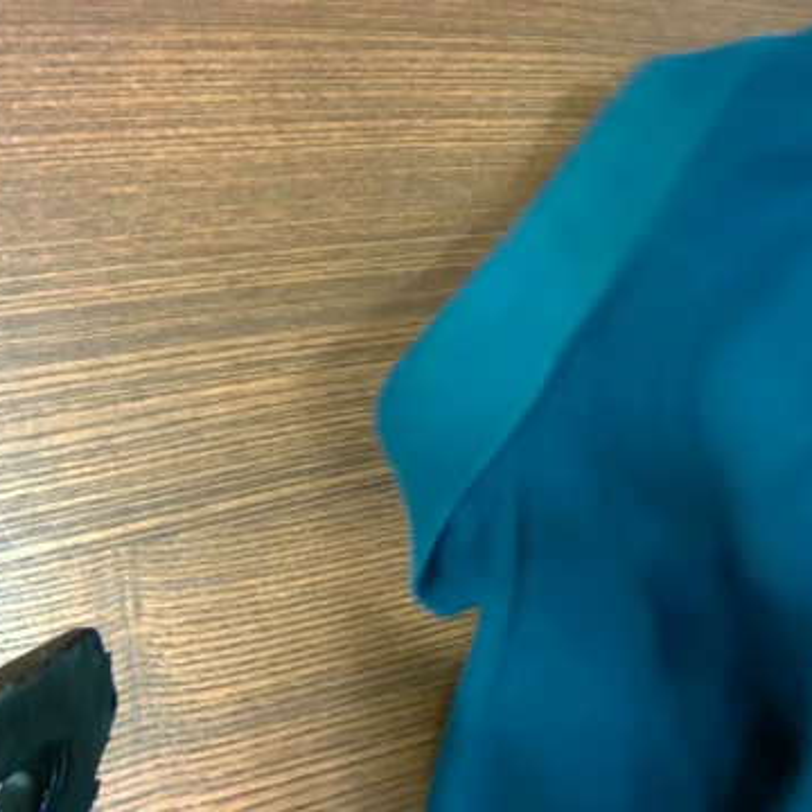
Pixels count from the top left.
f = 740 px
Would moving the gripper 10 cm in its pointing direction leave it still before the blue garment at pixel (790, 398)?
yes
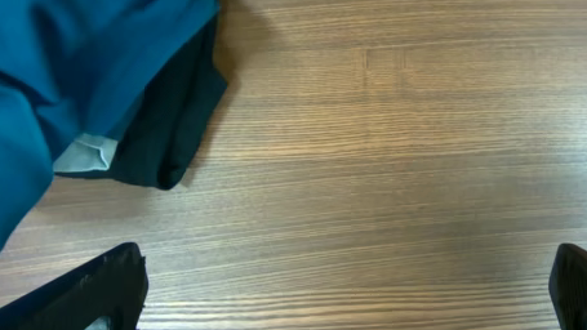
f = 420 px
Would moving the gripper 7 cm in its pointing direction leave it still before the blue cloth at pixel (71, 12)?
yes
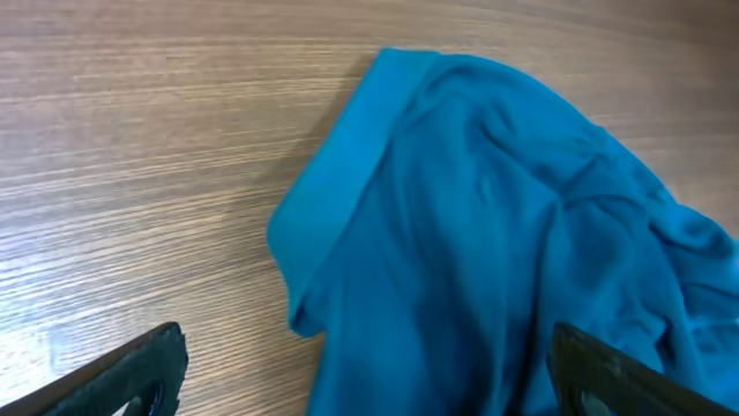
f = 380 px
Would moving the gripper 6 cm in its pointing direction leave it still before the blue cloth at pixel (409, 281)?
yes
